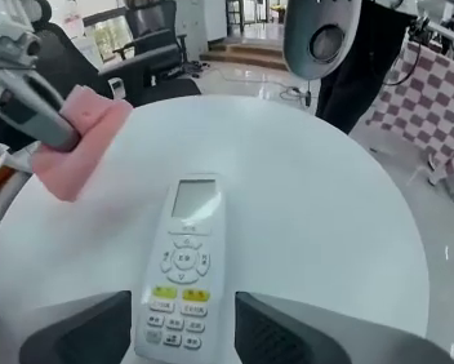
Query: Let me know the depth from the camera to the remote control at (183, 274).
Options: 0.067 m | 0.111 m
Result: 0.111 m
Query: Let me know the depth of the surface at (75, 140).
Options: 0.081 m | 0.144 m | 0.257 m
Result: 0.144 m
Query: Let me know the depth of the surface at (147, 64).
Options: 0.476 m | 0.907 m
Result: 0.476 m
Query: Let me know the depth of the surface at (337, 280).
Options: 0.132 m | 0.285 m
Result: 0.132 m
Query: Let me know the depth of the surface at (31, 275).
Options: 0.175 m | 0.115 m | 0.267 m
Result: 0.115 m
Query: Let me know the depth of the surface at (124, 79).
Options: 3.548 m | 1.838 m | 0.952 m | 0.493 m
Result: 0.493 m
